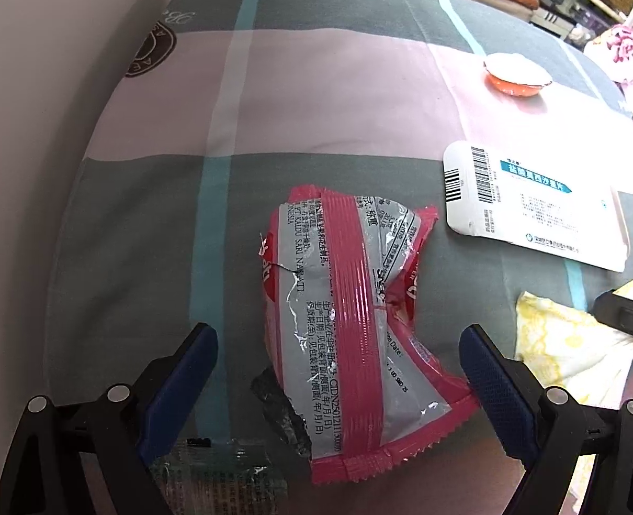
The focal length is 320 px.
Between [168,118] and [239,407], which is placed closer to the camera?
[239,407]

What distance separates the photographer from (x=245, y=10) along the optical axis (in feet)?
0.704

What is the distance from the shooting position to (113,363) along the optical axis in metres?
0.117

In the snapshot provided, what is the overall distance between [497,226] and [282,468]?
0.477 feet

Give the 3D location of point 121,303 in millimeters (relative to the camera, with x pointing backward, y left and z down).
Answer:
(-126, 89, 22)

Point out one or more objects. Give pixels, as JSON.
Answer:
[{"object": "clear plastic wrapper", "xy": [224, 488]}, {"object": "wall", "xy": [32, 110]}]

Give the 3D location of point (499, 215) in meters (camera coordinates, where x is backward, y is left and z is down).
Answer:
(-0.138, -0.089, -0.020)

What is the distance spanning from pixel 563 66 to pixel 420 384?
41.7 centimetres

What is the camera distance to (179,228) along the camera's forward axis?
0.469 feet

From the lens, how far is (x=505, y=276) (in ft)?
0.494

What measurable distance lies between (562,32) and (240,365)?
1.807 metres

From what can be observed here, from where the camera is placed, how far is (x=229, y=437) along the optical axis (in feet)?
0.377

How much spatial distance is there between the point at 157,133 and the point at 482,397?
0.651 ft

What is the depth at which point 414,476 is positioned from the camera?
11.4 cm

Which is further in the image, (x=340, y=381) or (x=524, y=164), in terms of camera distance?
(x=524, y=164)

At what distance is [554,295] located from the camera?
15.0 centimetres

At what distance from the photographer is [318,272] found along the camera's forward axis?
11.0 cm

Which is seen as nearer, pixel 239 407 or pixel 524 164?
pixel 239 407
